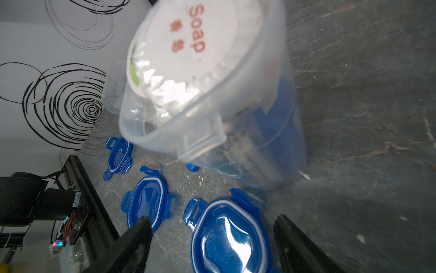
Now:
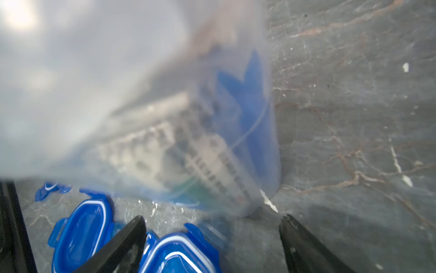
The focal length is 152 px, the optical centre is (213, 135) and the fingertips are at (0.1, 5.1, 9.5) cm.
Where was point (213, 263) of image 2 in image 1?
[255, 218]
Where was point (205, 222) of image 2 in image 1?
[245, 190]
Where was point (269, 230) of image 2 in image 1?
[302, 194]
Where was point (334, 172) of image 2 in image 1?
[364, 143]
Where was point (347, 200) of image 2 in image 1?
[376, 167]
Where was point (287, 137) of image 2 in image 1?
[317, 116]
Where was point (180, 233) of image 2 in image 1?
[225, 198]
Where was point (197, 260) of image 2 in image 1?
[242, 217]
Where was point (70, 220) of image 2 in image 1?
[134, 192]
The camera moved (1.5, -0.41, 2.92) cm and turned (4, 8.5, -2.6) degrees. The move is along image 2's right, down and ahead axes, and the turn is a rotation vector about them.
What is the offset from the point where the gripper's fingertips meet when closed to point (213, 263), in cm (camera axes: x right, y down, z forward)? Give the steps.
Same point in image 1: (255, 218)
Lens distortion: small
Without the rotation = (255, 218) rotated by (-4, -8.5, 2.6) degrees = (229, 231)
Parallax in y = 231 - 263 = -32 px
Pixels from centre = 231 - 135 = 96 px
Depth = (focal length * move down - pixels from centre * move ahead) / parallax = (152 * (-0.41) - 96 * 2.92) / (-32) = (-62.32 - 280.32) / (-32) = -342.64 / (-32) = 10.7 cm
Right of the camera ≈ 0.0 cm
Down from the camera ≈ 8.3 cm
Offset = (right, down, depth) - fingertips = (0.0, 8.3, 10.7) - (0.1, 5.1, 9.5) = (-0.1, 3.2, 1.2) cm
Between the fingers? no
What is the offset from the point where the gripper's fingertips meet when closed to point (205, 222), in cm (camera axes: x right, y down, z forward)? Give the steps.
Same point in image 1: (245, 190)
Lens distortion: small
Without the rotation = (245, 190) rotated by (-4, -8.5, 2.6) degrees = (220, 202)
Parallax in y = 202 - 222 = -20 px
Pixels from centre = 202 - 135 = 67 px
Depth = (focal length * move down - pixels from centre * move ahead) / parallax = (152 * (-0.41) - 67 * 2.92) / (-20) = (-62.32 - 195.64) / (-20) = -257.96 / (-20) = 12.9 cm
Right of the camera ≈ -0.7 cm
Down from the camera ≈ 6.8 cm
Offset = (right, down, depth) - fingertips = (-0.7, 6.8, 12.9) - (0.1, 5.1, 9.5) = (-0.8, 1.7, 3.4) cm
Between the fingers? no
